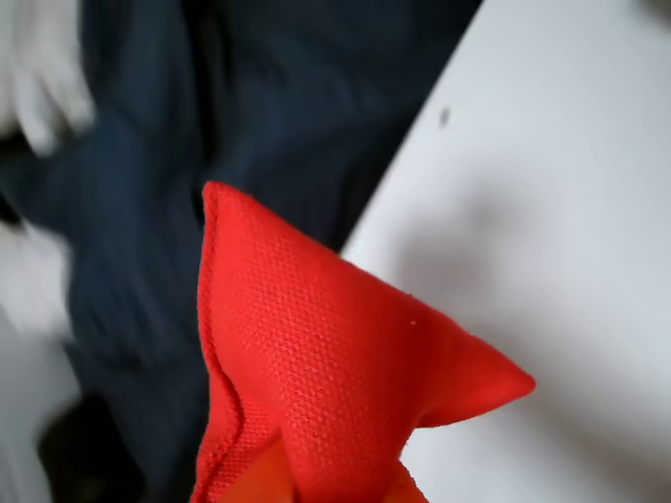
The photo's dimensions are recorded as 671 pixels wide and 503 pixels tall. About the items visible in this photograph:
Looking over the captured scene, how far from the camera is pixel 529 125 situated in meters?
0.246

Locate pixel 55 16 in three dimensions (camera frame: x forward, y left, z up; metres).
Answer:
(0.610, 0.478, 0.413)

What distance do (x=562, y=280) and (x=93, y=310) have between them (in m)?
0.626

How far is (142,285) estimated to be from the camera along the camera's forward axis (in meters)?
0.511

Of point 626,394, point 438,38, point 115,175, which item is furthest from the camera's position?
point 115,175

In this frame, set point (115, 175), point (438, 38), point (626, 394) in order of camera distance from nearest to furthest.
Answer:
point (626, 394) → point (438, 38) → point (115, 175)

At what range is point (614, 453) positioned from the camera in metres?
0.220

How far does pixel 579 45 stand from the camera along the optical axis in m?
0.228

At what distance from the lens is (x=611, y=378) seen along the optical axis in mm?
222

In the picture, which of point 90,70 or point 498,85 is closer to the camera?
point 498,85

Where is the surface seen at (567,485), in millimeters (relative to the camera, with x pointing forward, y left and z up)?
(236, -153, -150)

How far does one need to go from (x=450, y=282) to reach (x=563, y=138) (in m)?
0.121

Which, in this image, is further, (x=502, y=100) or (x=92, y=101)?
(x=92, y=101)

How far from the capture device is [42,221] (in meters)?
0.609

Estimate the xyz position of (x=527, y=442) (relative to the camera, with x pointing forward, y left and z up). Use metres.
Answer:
(0.251, -0.134, -0.128)

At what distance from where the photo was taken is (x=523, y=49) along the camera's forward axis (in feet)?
0.811

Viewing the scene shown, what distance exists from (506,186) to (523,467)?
19.6 centimetres

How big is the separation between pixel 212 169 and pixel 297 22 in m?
0.189

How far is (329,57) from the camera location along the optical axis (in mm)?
360

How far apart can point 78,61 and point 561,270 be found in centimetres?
75.0

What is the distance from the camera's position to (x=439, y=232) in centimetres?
28.5

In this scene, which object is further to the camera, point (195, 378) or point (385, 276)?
point (195, 378)

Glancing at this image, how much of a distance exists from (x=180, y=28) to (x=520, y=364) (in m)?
0.501
